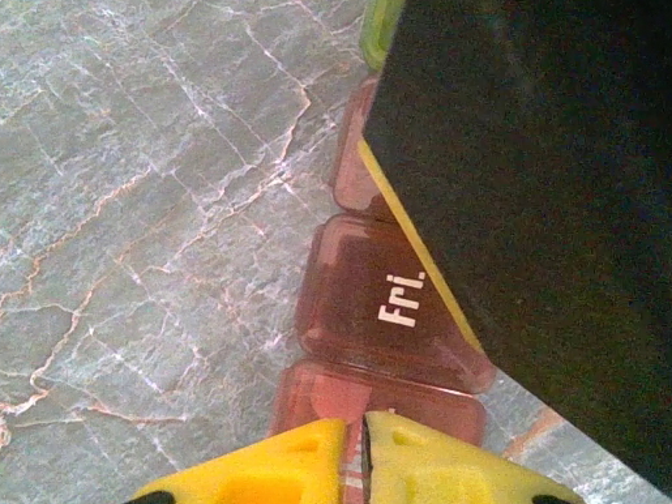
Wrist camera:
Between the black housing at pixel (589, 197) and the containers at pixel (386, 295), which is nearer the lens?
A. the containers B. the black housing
B.
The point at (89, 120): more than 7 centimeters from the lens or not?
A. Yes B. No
A.
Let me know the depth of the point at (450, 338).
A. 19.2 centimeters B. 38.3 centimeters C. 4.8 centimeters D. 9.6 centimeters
D.
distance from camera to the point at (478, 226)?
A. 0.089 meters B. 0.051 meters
B.
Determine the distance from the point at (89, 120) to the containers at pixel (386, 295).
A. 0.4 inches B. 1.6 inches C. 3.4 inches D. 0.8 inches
C.
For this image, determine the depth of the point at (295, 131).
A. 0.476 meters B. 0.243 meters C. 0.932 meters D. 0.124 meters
D.
